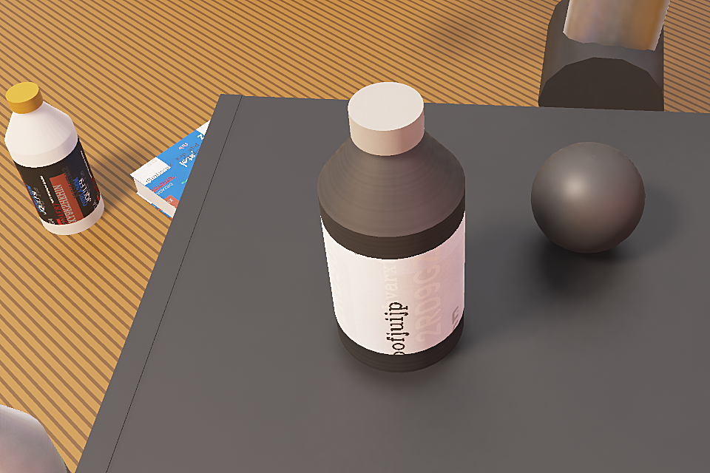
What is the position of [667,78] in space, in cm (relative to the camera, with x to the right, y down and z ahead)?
(34.5, -17.4, 104.7)

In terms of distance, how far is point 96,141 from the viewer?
1049mm

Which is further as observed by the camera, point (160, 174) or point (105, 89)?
point (105, 89)

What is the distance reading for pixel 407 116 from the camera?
0.370 meters

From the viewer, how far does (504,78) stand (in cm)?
106.9

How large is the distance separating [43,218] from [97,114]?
18.2cm

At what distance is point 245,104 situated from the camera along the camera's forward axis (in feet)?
1.977

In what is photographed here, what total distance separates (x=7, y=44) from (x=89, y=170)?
355 millimetres

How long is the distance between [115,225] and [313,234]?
48.8 centimetres

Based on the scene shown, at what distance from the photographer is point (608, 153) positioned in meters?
0.467

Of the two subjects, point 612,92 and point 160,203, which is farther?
point 160,203

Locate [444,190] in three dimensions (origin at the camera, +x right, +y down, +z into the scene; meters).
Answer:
(0.037, -0.019, 0.389)

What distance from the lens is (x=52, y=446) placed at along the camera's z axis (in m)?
0.581

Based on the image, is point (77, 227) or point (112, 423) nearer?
point (112, 423)

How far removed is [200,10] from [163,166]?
321 mm

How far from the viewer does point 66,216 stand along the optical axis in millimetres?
935

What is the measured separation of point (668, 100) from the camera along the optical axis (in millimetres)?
1022

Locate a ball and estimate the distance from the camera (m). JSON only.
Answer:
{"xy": [588, 197], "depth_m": 0.457}
